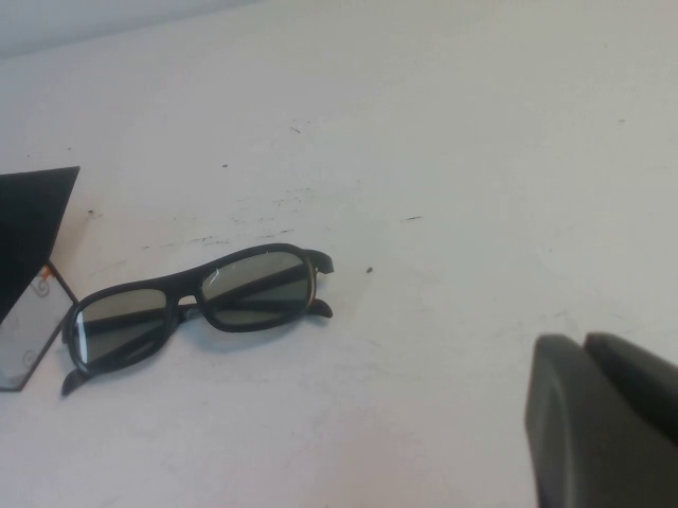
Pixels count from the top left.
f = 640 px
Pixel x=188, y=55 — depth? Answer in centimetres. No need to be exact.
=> 72 cm.
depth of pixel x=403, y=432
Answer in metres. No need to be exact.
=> 0.30 m.
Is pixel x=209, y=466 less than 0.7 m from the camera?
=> Yep.
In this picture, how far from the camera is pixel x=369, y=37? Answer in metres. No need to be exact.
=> 0.64 m.
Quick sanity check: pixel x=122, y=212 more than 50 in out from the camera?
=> Nope.
